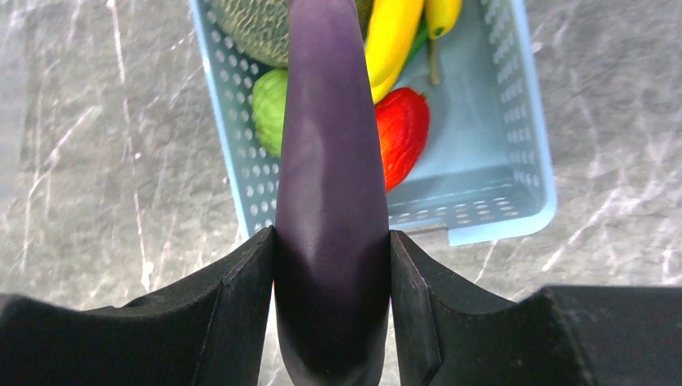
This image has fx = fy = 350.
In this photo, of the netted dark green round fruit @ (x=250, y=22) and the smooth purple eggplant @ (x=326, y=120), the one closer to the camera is the smooth purple eggplant.
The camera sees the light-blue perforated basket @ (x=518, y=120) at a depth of 235 mm.
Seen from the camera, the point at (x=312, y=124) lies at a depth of 129 mm.
